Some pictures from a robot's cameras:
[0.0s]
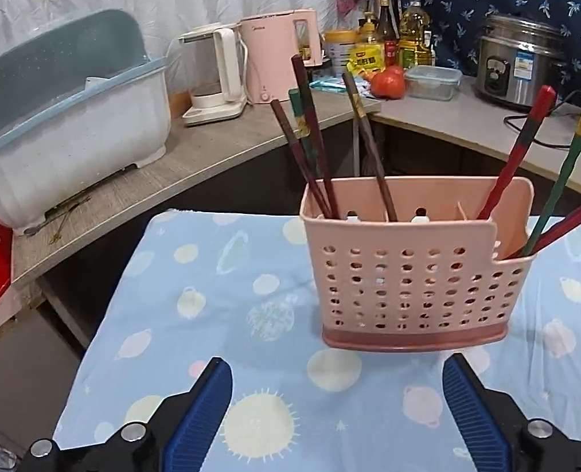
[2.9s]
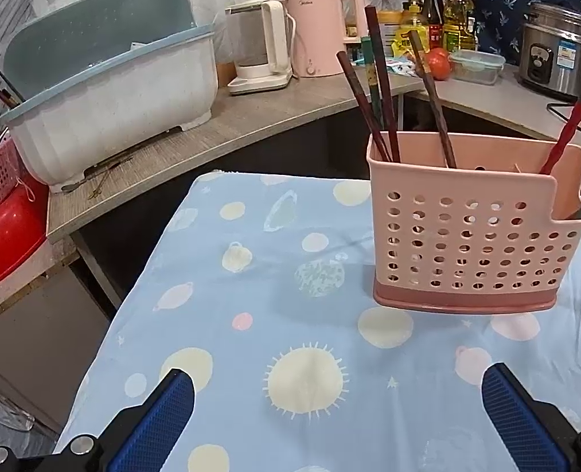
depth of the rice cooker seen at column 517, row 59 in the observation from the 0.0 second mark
26.1 inches from the camera.
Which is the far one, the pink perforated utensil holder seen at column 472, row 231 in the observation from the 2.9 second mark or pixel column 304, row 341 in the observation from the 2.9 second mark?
Pixel column 304, row 341 in the observation from the 2.9 second mark lies farther out.
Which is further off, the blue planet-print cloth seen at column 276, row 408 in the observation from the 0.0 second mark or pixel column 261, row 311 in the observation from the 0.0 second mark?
Probably pixel column 261, row 311 in the observation from the 0.0 second mark.
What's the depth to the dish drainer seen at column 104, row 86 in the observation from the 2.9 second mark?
It's about 18.4 inches away.
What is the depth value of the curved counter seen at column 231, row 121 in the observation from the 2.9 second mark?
Roughly 24.1 inches from the viewpoint.
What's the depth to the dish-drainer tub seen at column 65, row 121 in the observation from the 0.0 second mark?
About 17.9 inches from the camera.
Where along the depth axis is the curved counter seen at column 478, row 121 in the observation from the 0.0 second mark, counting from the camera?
I'd estimate 27.4 inches.
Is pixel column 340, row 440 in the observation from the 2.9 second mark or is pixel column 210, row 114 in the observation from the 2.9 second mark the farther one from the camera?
Pixel column 210, row 114 in the observation from the 2.9 second mark is more distant.
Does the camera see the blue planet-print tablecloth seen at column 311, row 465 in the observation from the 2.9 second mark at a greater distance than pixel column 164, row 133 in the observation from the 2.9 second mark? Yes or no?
no
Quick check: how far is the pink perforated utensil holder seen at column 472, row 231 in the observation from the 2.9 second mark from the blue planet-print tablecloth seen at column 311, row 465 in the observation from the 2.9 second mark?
Roughly 8.2 inches.
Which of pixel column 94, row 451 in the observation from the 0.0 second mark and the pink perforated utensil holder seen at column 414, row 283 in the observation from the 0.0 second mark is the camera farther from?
The farther one is the pink perforated utensil holder seen at column 414, row 283 in the observation from the 0.0 second mark.
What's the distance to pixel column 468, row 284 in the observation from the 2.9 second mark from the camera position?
About 10.6 inches.
